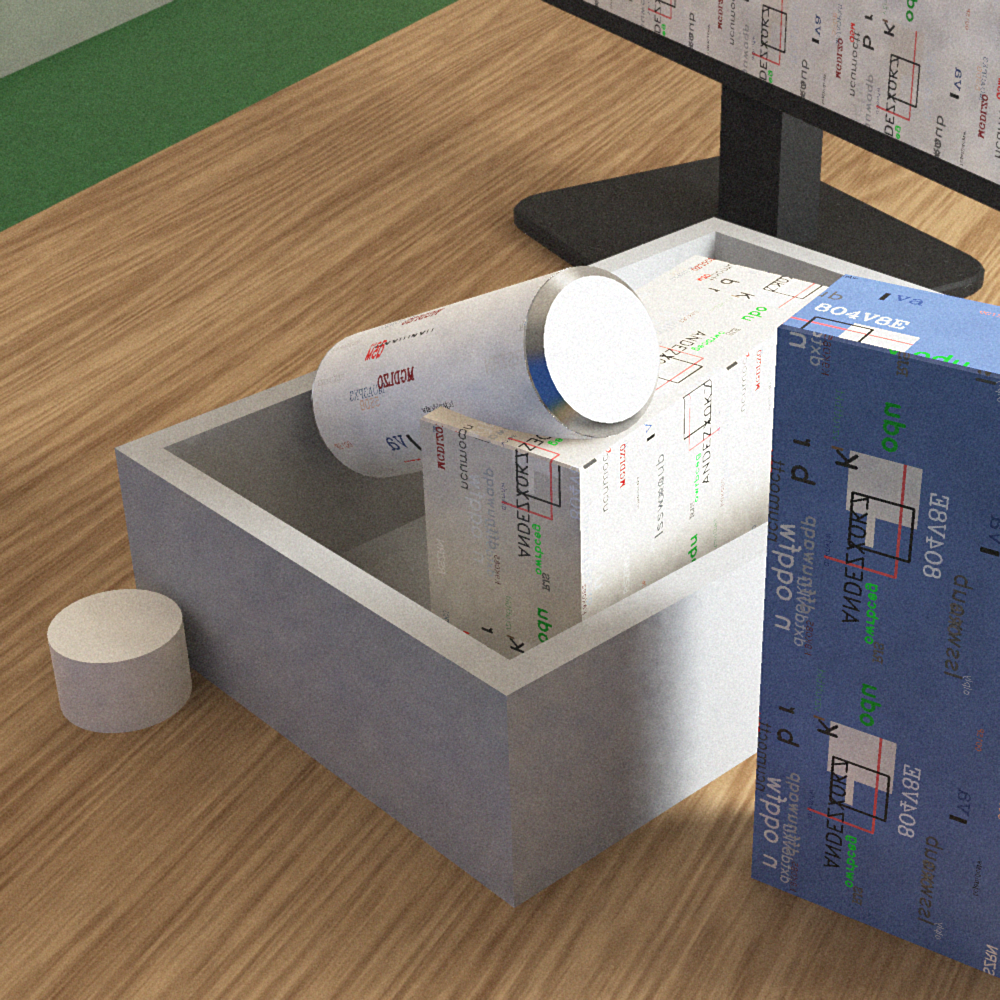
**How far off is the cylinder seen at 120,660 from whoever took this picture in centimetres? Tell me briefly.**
59.0 centimeters, roughly.

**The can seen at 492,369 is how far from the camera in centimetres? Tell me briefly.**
The camera is 55.6 centimeters from the can seen at 492,369.

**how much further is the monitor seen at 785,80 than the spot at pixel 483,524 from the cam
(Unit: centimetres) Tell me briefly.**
Around 28.7 centimeters, I think.

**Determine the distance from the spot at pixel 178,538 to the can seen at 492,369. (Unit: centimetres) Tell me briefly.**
I get 12.8 centimeters.

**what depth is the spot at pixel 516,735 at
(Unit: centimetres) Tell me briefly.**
Around 49.6 centimeters.

